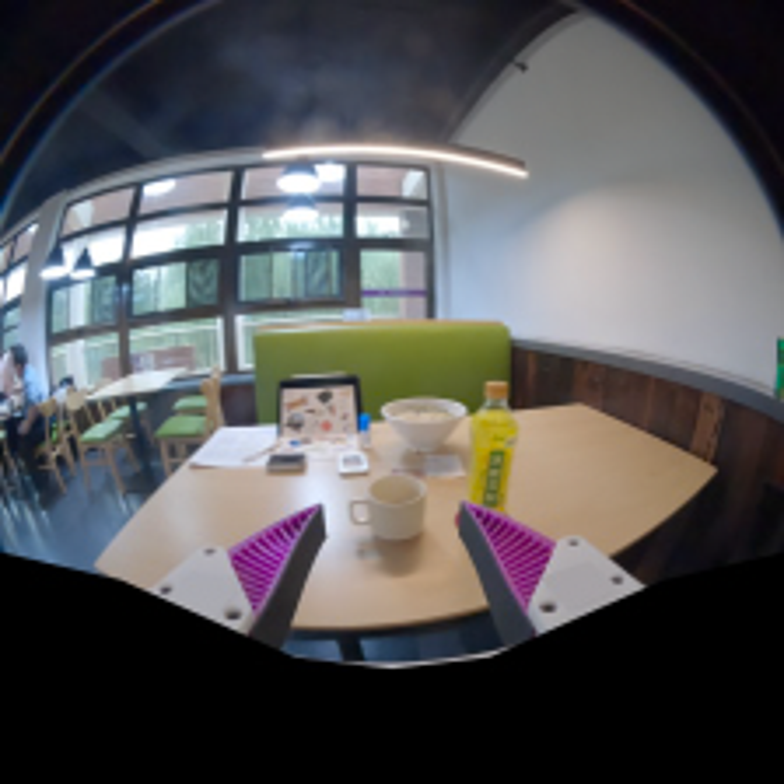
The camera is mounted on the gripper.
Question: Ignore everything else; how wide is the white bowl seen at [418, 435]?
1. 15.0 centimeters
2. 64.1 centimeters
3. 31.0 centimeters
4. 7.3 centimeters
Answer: 1

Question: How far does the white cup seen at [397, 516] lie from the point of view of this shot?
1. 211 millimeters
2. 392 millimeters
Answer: 2

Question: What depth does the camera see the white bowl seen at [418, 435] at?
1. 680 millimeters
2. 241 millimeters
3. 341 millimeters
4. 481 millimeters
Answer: 1

